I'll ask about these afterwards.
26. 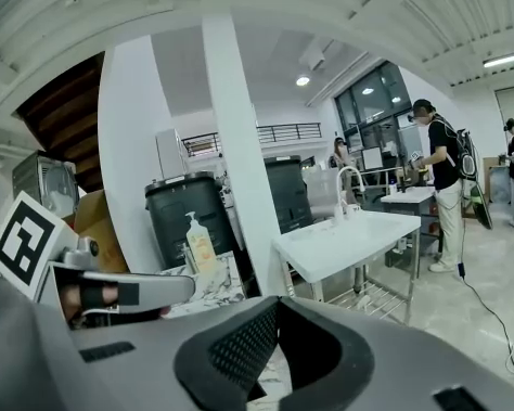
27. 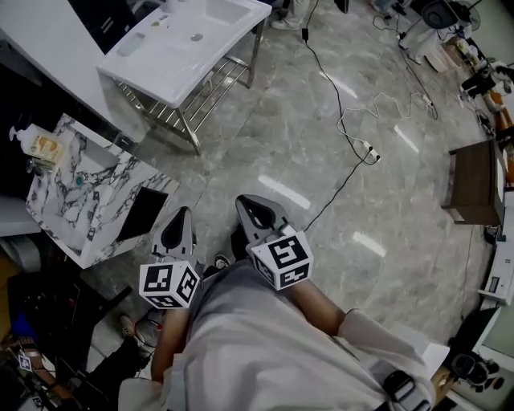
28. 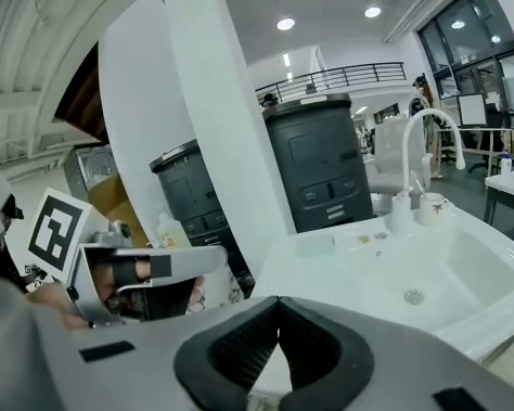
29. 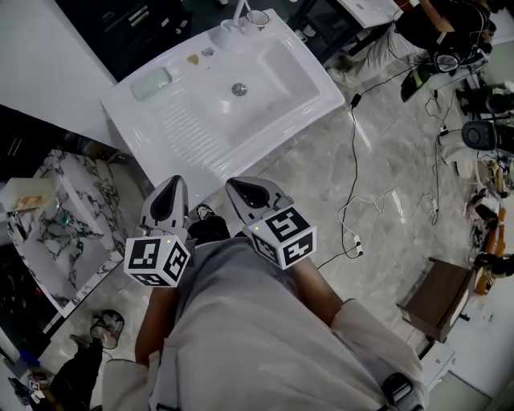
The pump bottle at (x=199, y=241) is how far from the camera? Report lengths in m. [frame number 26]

0.77

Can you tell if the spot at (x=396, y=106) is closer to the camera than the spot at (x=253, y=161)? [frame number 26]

no

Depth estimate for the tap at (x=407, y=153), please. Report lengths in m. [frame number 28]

0.32

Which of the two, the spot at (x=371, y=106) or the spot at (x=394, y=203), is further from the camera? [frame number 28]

spot at (x=371, y=106)

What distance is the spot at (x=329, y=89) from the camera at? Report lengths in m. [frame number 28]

4.70

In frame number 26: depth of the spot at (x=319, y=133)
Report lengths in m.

6.97

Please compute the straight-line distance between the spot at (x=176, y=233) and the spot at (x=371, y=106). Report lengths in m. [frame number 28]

7.03

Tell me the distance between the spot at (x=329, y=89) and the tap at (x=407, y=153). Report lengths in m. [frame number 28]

6.21

